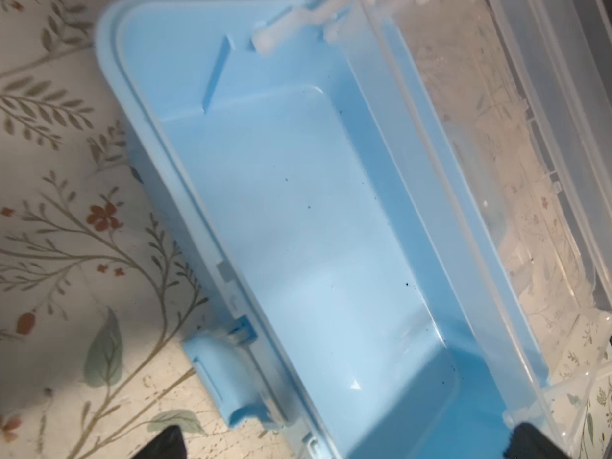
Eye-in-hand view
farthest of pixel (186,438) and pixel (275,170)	pixel (275,170)
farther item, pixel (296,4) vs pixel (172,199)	pixel (296,4)
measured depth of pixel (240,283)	12 centimeters
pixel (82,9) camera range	19 centimeters
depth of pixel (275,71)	21 centimeters
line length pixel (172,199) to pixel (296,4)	10 centimeters
